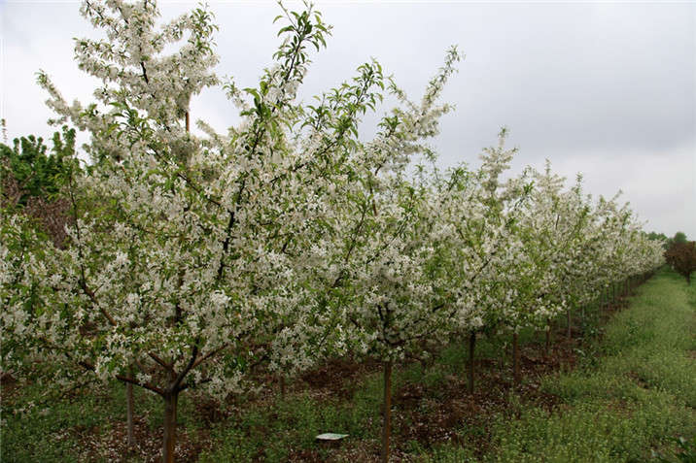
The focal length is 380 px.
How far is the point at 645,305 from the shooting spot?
24312 mm

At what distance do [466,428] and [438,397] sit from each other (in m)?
1.96

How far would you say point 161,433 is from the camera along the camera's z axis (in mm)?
8727

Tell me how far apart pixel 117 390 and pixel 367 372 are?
7.37 meters

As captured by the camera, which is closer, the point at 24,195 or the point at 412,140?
the point at 412,140

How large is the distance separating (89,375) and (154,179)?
272 cm

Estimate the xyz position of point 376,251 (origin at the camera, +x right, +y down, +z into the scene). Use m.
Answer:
(0.45, 0.32, 6.07)

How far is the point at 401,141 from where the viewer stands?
711cm

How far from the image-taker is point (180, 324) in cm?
443

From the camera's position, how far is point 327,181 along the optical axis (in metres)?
5.13

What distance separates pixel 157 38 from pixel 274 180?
12.1ft

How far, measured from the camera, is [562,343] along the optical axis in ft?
51.4

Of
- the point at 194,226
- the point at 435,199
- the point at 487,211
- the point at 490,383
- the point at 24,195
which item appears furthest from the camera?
the point at 24,195

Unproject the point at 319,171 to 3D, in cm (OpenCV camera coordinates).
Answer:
(-38, -79, 504)

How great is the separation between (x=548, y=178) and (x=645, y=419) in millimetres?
9608

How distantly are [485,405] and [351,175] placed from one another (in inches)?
299

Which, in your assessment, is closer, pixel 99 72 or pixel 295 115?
pixel 295 115

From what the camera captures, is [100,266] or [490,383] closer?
[100,266]

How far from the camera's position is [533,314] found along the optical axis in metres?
9.08

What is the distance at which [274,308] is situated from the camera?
4.43 meters

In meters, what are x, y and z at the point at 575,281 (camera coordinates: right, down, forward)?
(8.42, 1.87, 14.16)

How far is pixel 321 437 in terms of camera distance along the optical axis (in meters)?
7.87

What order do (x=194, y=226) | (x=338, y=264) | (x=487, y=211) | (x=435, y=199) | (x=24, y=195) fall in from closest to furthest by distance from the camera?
(x=194, y=226), (x=338, y=264), (x=435, y=199), (x=487, y=211), (x=24, y=195)
